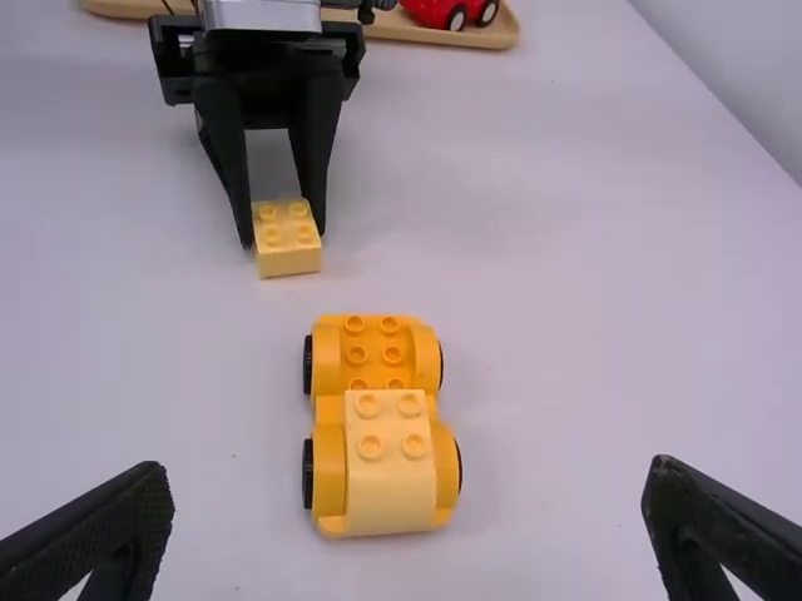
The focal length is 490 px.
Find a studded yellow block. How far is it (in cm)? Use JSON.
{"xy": [285, 231], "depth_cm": 25.0}
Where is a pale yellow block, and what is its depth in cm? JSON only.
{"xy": [391, 470], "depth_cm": 17.3}
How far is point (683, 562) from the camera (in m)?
0.08
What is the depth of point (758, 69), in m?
0.47
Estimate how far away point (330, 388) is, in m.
0.20
